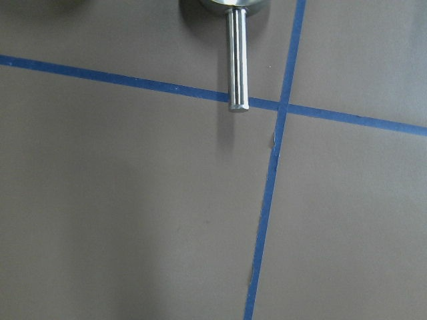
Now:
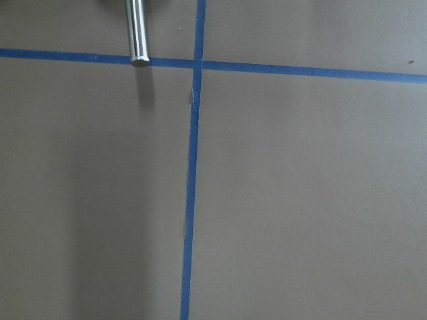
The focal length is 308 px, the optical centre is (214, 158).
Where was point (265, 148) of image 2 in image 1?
[341, 201]
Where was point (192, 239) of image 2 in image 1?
[256, 289]
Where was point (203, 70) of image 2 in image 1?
[287, 114]
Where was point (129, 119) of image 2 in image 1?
[204, 158]
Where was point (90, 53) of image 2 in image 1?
[171, 83]
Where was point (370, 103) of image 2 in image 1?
out of view
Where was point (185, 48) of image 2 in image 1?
[272, 88]
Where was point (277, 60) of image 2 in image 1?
[364, 111]
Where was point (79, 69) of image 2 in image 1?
[157, 99]
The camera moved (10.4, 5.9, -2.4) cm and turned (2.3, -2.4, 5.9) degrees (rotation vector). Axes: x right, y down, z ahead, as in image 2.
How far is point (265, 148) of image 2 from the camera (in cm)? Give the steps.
Same point in image 1: (341, 201)
Lens distortion: small
With the camera's turn undone = (341, 201) rotated by (-2.3, 2.4, -5.9) degrees = (362, 200)
Parallax in x = 362 - 265 = 97 px
Pixels from centre = 362 - 214 = 148 px
Depth = (focal length × move right - pixels from centre × move ahead) / parallax = (308 × 10.4 - 148 × (-2.4)) / 97 = (3203.2 - (-355.2)) / 97 = 3558.4 / 97 = 36.7 cm
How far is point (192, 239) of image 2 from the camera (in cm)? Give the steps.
Same point in image 1: (256, 289)
Lens distortion: small
With the camera's turn undone = (256, 289) rotated by (-2.3, 2.4, -5.9) degrees = (284, 299)
Parallax in x = 284 - 192 = 92 px
Pixels from centre = 284 - 214 = 70 px
Depth = (focal length × move right - pixels from centre × move ahead) / parallax = (308 × 10.4 - 70 × (-2.4)) / 92 = (3203.2 - (-168)) / 92 = 3371.2 / 92 = 36.6 cm
